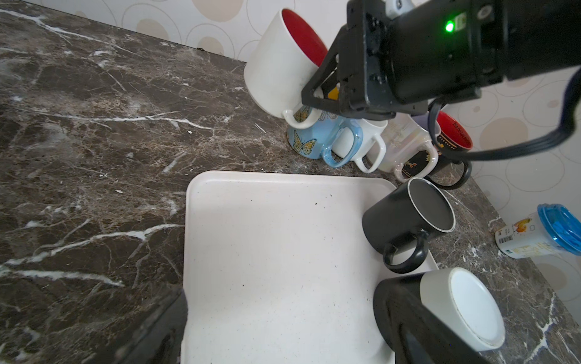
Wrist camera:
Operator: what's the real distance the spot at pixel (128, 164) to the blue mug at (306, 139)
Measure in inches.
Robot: About 9.9 inches apart.
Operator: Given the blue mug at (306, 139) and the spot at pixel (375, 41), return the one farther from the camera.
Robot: The blue mug at (306, 139), it's more distant.
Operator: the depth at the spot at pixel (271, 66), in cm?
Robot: I'd say 21.8 centimetres.
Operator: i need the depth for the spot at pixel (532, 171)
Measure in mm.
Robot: Roughly 561 millimetres from the viewpoint.
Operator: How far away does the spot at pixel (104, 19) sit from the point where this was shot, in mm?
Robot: About 389 millimetres from the camera.
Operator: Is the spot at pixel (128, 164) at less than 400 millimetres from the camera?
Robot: Yes
